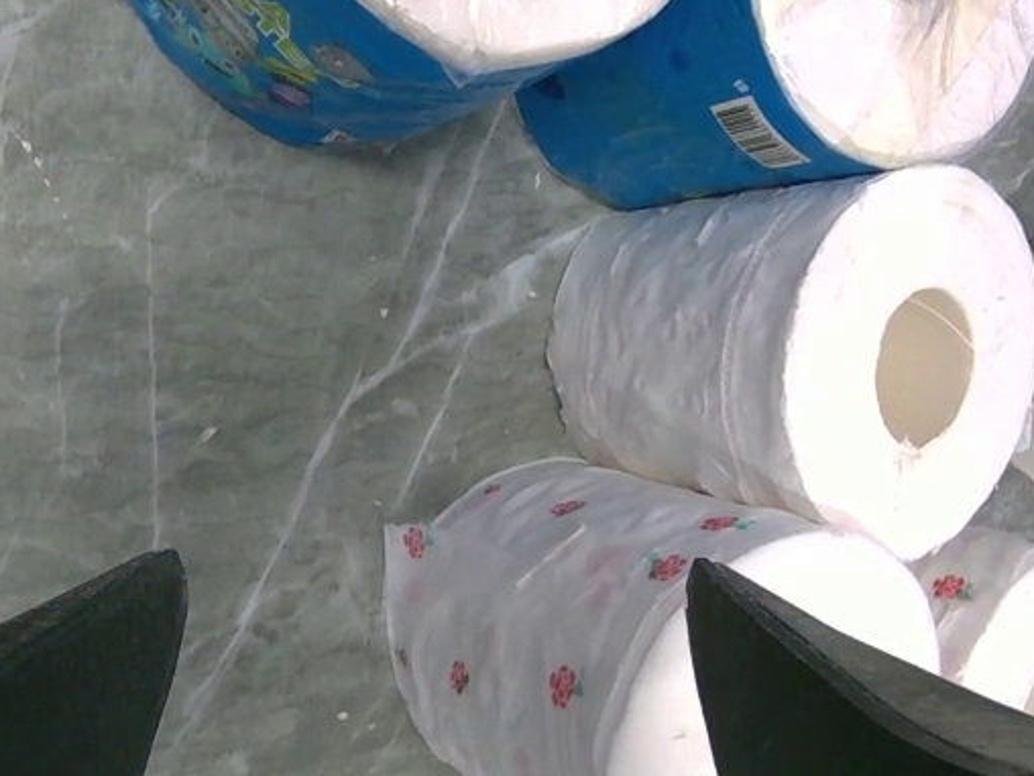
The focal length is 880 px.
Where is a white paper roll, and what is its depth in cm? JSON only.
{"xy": [538, 579], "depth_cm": 22.1}
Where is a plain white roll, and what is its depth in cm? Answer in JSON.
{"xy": [796, 343], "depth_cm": 20.4}
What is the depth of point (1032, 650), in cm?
24.6
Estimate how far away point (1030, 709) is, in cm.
25.8
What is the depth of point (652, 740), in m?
0.184
